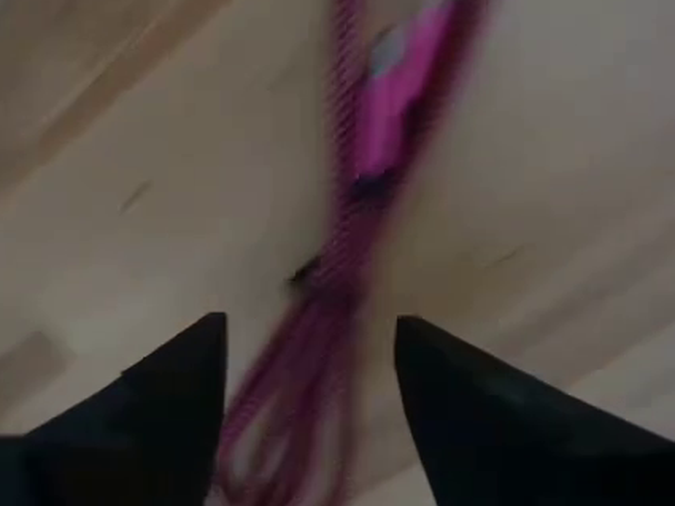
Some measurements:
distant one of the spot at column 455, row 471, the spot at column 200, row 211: spot at column 200, row 211
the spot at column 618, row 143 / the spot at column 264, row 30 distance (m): 0.075
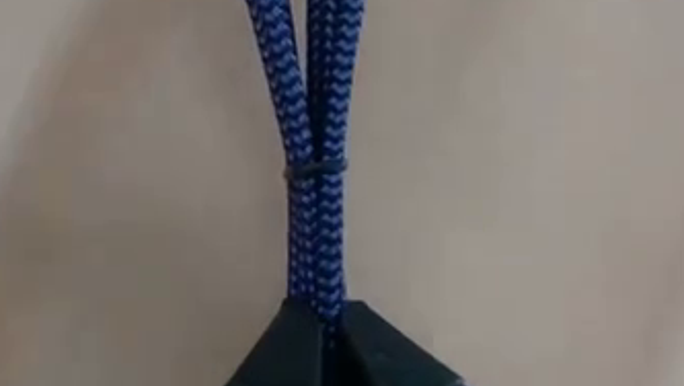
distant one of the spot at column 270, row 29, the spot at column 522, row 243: spot at column 522, row 243
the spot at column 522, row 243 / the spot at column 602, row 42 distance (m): 0.045
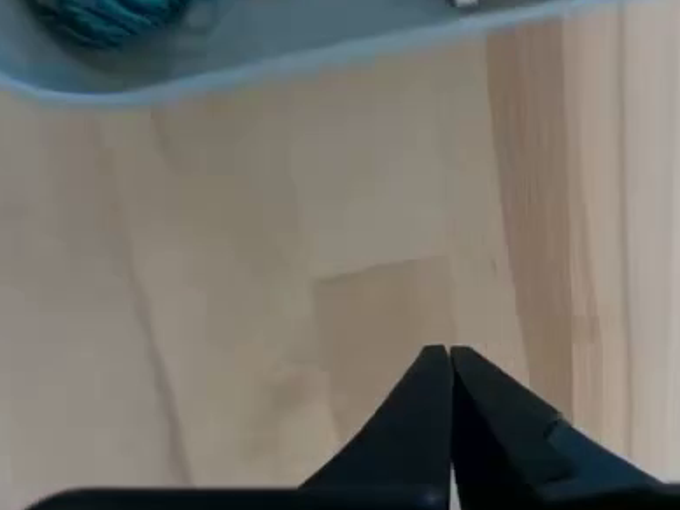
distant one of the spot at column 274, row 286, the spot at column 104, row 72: spot at column 274, row 286
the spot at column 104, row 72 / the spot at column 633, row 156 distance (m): 0.175
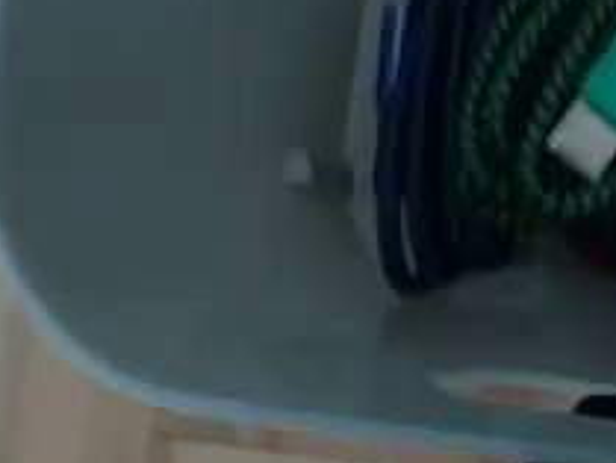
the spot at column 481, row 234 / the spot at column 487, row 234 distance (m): 0.001
